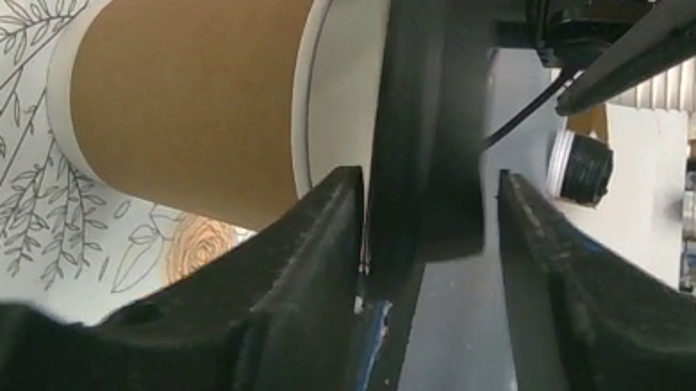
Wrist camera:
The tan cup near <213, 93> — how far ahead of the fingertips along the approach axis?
26 mm
